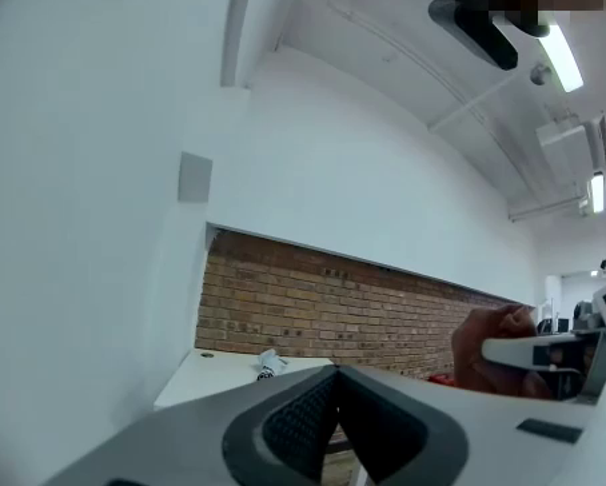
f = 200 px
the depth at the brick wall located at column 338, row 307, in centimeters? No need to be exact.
132
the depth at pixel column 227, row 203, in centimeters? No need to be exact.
112
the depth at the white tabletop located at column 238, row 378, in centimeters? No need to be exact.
74
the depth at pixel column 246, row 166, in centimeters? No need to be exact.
120
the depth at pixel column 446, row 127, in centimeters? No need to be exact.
195
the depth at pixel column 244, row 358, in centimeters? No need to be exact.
101
